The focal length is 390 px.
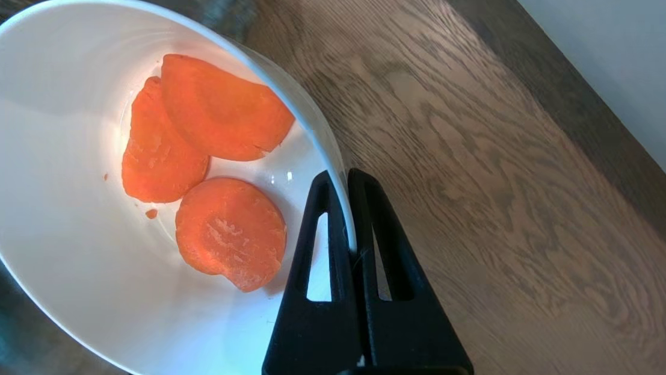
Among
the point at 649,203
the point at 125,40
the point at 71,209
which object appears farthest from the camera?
the point at 649,203

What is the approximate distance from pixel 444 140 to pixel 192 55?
0.540 metres

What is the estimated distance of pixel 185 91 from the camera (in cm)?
12.2

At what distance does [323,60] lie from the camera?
58.4cm

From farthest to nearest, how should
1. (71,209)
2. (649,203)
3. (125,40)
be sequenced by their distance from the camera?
1. (649,203)
2. (71,209)
3. (125,40)

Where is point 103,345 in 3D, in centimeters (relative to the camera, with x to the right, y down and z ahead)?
(-8.0, 5.5, 12.9)

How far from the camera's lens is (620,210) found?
63.4cm

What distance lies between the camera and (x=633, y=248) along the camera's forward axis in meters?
0.660

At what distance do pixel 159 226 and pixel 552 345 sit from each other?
2.796 feet

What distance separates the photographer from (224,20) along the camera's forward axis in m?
0.569

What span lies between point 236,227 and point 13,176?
0.239 ft

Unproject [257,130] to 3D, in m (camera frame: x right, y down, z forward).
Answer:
(-0.025, -0.018, 0.125)

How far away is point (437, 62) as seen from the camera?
568mm

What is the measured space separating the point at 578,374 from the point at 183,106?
3.163 feet

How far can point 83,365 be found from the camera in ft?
3.227

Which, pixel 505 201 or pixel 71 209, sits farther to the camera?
pixel 505 201

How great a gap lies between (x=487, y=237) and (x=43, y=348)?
1.131 meters

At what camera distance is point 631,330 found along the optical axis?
73.3cm

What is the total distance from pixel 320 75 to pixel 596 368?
2.589 ft

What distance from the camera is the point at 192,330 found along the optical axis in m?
0.144

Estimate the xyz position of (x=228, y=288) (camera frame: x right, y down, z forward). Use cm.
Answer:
(-4.3, 4.2, 15.8)

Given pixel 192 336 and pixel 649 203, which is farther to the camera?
pixel 649 203

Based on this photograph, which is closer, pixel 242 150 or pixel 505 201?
pixel 242 150
